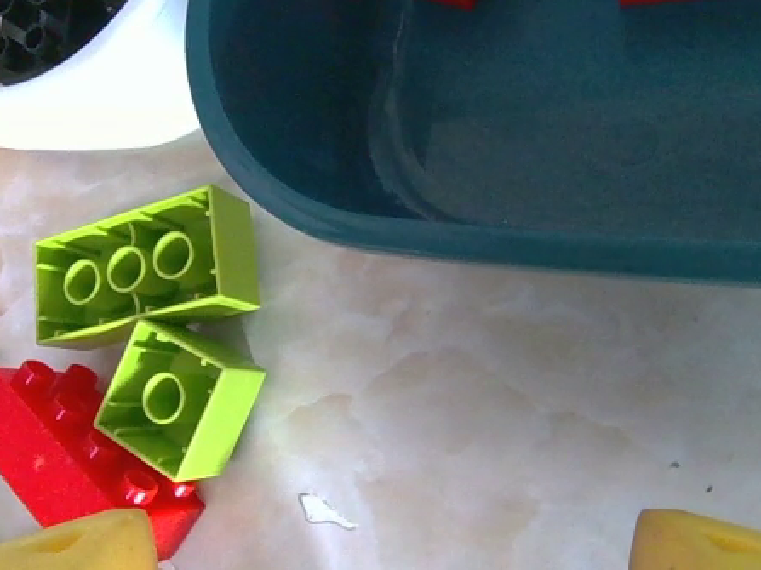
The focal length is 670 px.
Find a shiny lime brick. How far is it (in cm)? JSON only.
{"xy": [172, 259], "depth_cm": 18.4}
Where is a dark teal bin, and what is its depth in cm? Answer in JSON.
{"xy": [743, 140], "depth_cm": 14.9}
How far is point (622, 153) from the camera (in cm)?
15.8
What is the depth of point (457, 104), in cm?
17.5
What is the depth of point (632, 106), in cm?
15.9
